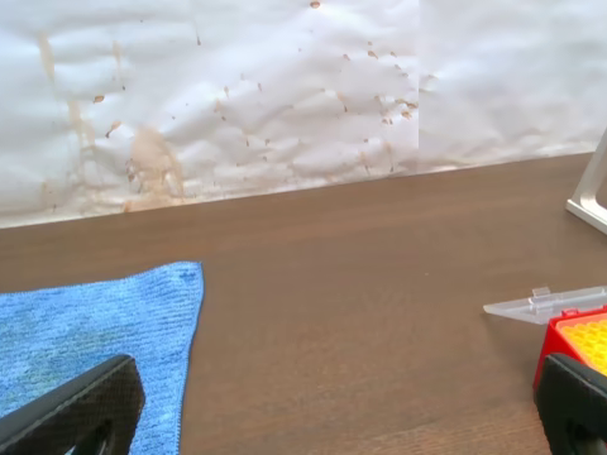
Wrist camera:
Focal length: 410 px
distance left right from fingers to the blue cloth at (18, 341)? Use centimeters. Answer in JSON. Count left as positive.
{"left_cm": 28.6}
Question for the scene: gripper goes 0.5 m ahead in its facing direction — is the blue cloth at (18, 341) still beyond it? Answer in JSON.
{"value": false}
